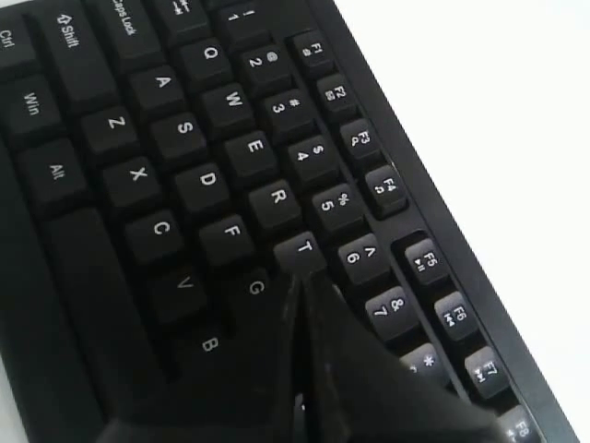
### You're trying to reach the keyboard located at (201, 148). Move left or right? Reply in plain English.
Relative to my fingers, the keyboard is on my left.

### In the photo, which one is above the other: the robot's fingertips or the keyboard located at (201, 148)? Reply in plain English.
The keyboard located at (201, 148) appears above the robot's fingertips in the photo.

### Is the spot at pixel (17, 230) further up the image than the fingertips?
Yes.

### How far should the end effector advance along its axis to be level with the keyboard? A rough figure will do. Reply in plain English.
In the gripper's forward direction, the gap from the tips to the keyboard measures 2 in.

